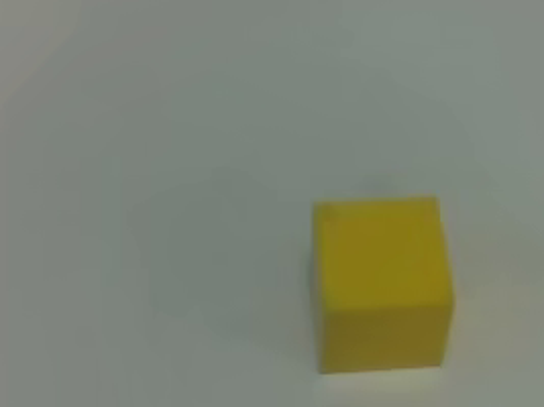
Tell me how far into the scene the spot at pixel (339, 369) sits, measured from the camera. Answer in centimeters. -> 37.7
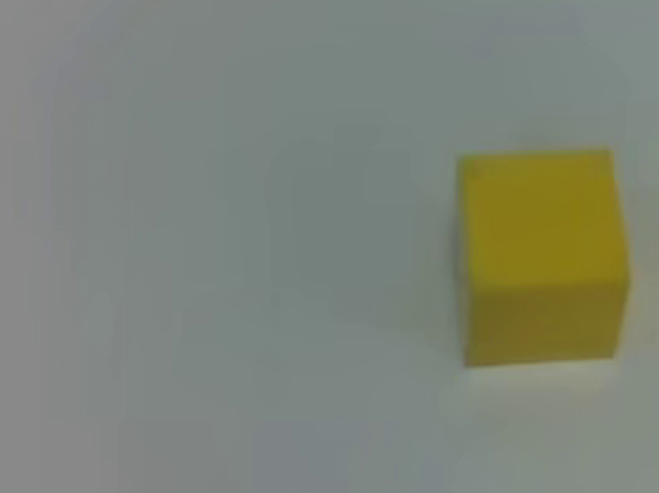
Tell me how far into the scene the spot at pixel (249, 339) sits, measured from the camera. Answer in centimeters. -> 38.7
